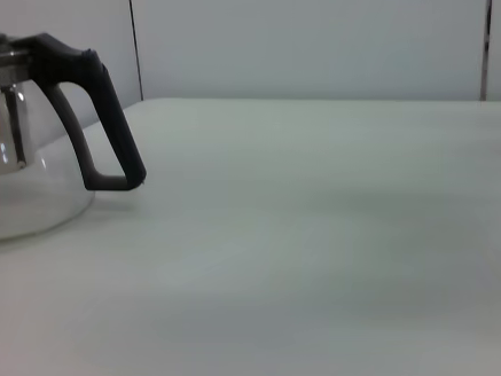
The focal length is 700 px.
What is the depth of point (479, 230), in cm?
41.6
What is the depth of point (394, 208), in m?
0.457
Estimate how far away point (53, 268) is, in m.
0.399
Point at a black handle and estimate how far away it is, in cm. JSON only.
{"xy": [57, 63], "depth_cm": 42.2}
